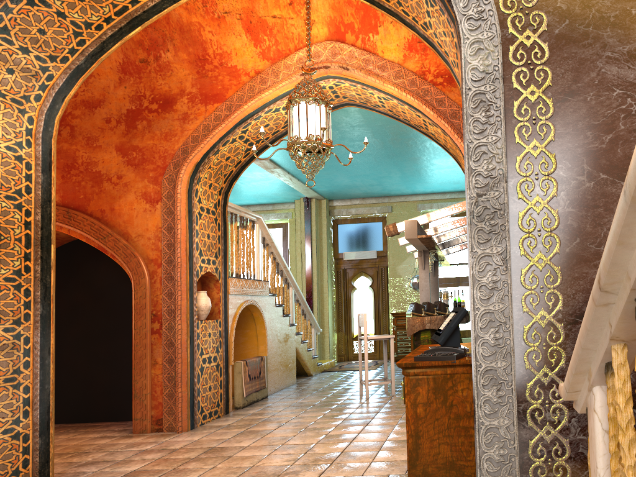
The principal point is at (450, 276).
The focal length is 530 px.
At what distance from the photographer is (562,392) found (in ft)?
7.59

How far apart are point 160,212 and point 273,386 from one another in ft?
12.6

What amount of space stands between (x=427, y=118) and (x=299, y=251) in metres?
8.35

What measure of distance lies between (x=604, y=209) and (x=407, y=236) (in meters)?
4.42

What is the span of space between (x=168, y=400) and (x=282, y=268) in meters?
4.00

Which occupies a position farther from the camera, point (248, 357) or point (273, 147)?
point (273, 147)

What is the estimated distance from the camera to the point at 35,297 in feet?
14.3

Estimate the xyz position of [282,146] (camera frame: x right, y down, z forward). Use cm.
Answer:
(-302, -237, 968)

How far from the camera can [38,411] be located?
4.34 meters

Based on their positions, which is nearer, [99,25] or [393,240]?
[99,25]

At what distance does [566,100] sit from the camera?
3230 mm

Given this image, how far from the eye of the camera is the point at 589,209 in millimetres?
3184

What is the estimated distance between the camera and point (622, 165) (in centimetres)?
319

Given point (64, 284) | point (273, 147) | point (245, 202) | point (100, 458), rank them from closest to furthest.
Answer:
point (100, 458) < point (64, 284) < point (273, 147) < point (245, 202)

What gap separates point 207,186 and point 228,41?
73.9 inches

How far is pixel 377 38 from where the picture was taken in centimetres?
645

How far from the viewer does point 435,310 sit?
7.93 metres

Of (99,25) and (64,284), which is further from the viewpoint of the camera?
(64,284)

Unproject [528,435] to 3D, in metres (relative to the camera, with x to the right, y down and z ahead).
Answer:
(0.51, 0.94, 3.13)

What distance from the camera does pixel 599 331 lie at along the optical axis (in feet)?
5.80

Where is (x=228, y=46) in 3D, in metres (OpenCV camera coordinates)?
(-2.73, -2.84, 6.54)

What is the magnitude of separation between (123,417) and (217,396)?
1.39 meters

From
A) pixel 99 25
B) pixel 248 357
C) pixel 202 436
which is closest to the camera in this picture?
pixel 99 25
